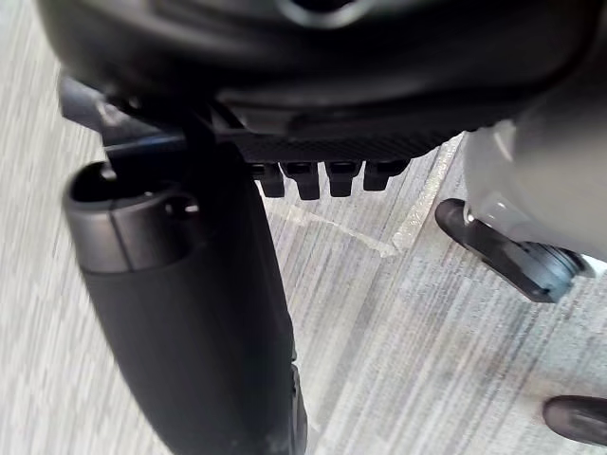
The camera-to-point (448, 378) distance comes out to 52.4cm.
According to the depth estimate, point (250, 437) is 6.2cm from the camera.
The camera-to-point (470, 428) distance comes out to 50.5cm.
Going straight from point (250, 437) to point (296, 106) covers 6.8cm.
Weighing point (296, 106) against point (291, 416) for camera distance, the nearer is point (296, 106).
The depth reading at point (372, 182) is 13.0cm.
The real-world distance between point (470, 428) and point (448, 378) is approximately 8.9cm.
